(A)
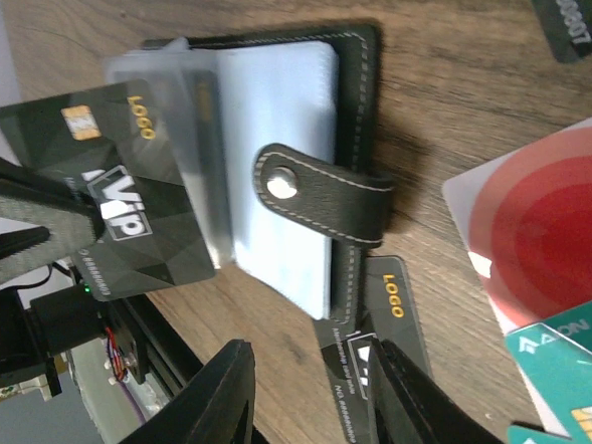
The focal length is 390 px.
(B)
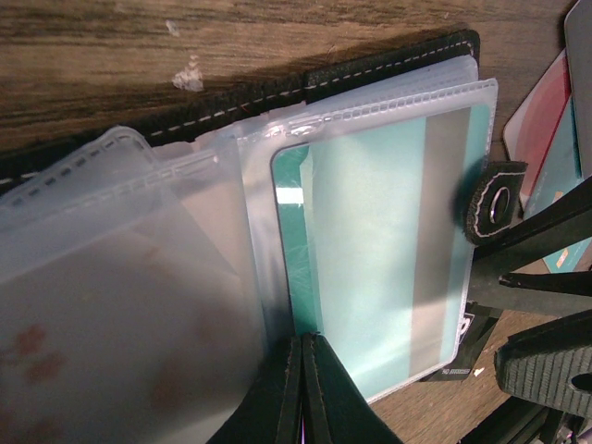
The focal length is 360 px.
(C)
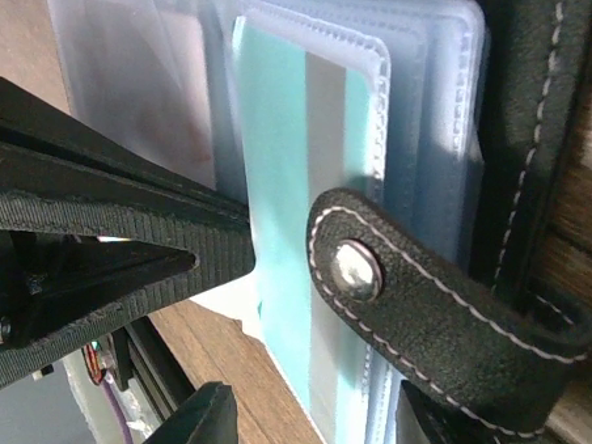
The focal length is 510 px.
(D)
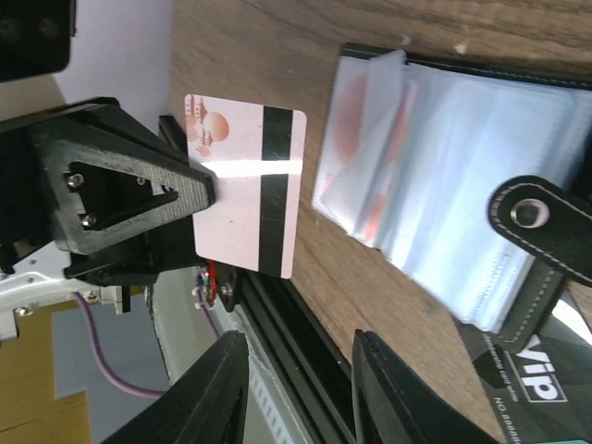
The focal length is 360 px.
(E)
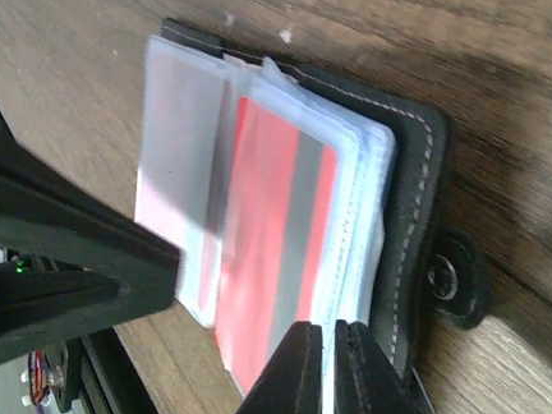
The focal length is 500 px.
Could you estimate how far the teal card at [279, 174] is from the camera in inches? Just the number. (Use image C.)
4.0
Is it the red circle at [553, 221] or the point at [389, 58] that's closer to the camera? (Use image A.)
red circle at [553, 221]
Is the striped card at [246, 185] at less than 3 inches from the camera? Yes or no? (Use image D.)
No
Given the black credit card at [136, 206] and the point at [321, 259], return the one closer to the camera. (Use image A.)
point at [321, 259]
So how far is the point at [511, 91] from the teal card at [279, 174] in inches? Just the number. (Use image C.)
1.9
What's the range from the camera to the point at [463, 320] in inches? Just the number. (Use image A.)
4.5
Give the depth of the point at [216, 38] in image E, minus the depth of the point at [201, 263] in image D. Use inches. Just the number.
-10.8
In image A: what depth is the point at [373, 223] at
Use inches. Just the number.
4.4
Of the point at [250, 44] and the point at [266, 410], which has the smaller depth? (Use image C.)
point at [250, 44]
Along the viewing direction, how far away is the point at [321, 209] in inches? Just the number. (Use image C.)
3.0
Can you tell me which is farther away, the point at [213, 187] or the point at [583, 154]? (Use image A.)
point at [213, 187]
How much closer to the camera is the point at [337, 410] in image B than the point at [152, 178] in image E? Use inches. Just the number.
5.6
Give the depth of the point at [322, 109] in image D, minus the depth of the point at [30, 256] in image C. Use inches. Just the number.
4.1
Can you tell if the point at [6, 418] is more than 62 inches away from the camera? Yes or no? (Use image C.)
Yes
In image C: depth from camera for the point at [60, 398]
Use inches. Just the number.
143.3
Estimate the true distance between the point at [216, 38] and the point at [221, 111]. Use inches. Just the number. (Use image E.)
1.4
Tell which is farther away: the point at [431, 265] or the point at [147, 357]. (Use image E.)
point at [147, 357]
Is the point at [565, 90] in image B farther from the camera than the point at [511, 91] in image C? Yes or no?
Yes
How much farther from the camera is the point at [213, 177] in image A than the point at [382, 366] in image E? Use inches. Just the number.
3.8
